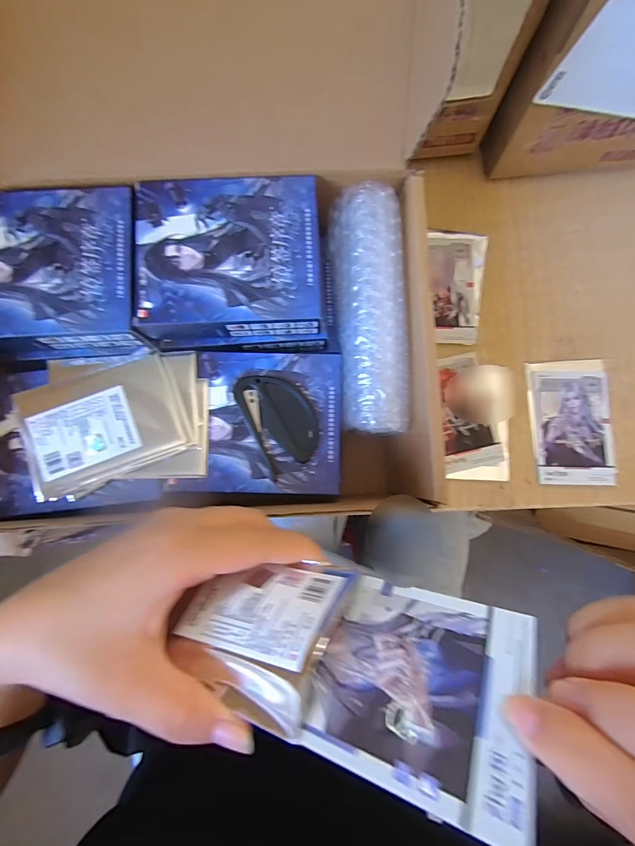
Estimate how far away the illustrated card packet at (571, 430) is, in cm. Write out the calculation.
Edge pixels: (565, 361), (576, 486)
Actual size across the view: about 11.0 cm
Size in pixels = sqrt((576 - 565)^2 + (486 - 361)^2) = 125 px
Focal length: about 380 px
Depth = focal length * actual size / size in pixels = 380 * 11.0 / 125 = 33.4 cm
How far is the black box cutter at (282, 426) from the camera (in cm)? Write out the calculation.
Edge pixels: (256, 372), (303, 465)
Actual size across the view: about 7.3 cm
Size in pixels = sqrt((303 - 256)^2 + (465 - 372)^2) = 104 px
Depth = focal length * actual size / size in pixels = 380 * 7.3 / 104 = 26.7 cm
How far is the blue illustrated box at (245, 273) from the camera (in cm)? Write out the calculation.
Edge pixels: (134, 263), (324, 263)
Actual size across the view: about 13.5 cm
Size in pixels = 324 - 134 = 190 px
Depth = focal length * actual size / size in pixels = 380 * 13.5 / 190 = 27.0 cm
